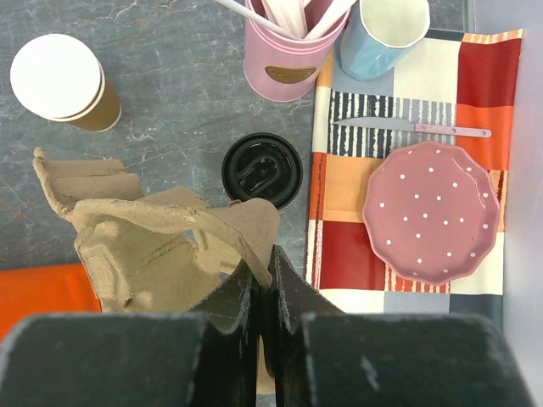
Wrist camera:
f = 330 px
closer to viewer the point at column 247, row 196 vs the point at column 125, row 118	the point at column 247, row 196
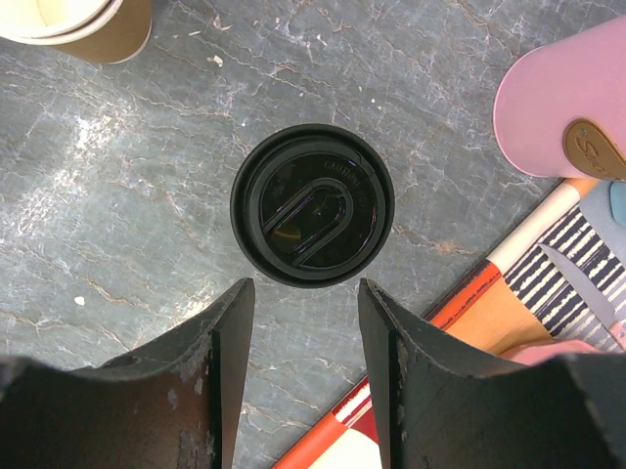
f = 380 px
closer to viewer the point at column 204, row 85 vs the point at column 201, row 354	the point at column 201, row 354
